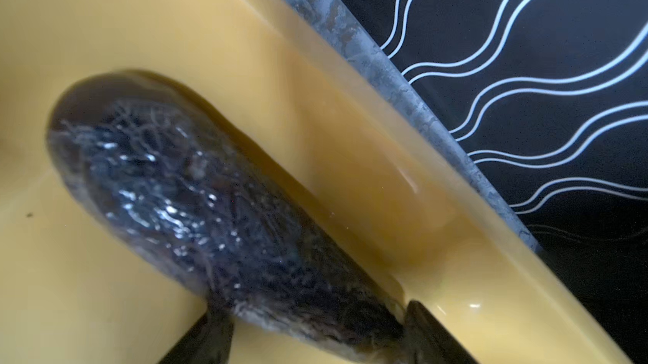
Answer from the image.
[request] Fingertips to the eggplant at (201, 210), what's the distance? A rough figure will do. Spell it out.
[reply] Six centimetres.
[request] Fingertips to the yellow tray at (73, 312), what's the distance? A rough figure will do. Spell it out.
[reply] Eight centimetres.
